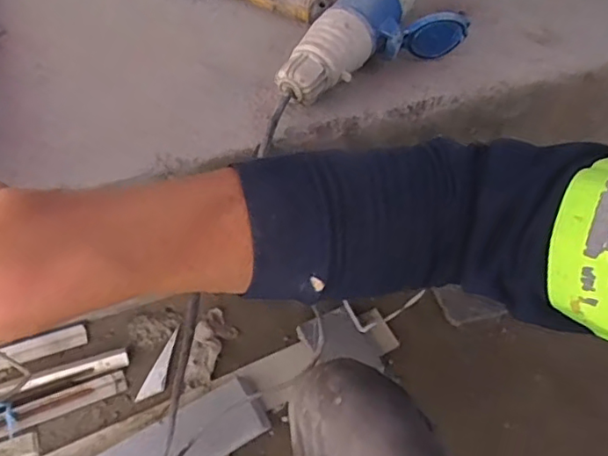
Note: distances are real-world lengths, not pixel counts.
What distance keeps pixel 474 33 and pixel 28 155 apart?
0.374 m

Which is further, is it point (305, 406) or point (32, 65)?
point (305, 406)

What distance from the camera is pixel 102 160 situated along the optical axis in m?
0.374

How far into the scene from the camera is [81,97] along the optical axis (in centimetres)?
41.4

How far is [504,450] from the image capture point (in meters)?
1.050

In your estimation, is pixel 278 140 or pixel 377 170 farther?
pixel 278 140

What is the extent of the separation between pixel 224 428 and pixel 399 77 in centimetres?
73.8

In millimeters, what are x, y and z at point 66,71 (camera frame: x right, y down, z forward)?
(-183, -121, 430)

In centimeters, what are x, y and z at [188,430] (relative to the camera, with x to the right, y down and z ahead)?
(-19.2, 33.5, 97.7)

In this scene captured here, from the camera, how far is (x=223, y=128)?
0.395 m

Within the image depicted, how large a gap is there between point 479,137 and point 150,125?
27.2 centimetres

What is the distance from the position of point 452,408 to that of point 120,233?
37.12 inches

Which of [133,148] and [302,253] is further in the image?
[133,148]

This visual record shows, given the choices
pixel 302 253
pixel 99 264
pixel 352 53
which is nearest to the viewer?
pixel 99 264

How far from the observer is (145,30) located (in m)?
0.472

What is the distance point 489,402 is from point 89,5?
36.04 inches

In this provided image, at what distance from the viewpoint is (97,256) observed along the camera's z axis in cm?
23.5

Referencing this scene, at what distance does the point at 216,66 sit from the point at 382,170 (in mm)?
217

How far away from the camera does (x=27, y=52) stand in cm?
44.0

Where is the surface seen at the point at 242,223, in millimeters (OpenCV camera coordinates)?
(-28, -2, 259)

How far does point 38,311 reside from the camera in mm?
231

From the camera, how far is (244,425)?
0.997 m

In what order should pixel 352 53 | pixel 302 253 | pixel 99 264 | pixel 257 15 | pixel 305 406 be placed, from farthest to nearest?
pixel 305 406 → pixel 257 15 → pixel 352 53 → pixel 302 253 → pixel 99 264
